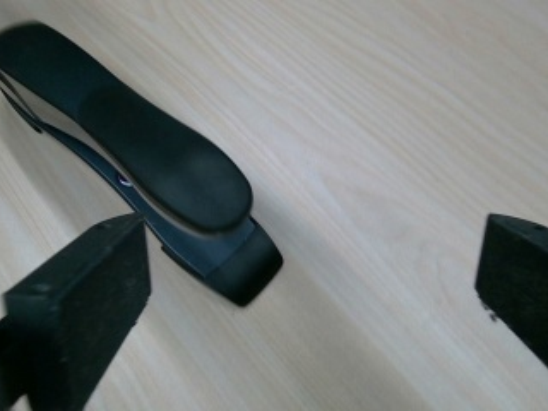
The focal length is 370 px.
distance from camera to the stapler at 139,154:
15 centimetres.
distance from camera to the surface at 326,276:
23 centimetres.
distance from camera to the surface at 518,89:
28 centimetres.
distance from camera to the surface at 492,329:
21 centimetres.
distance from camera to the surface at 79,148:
24 centimetres.
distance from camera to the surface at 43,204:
24 centimetres.
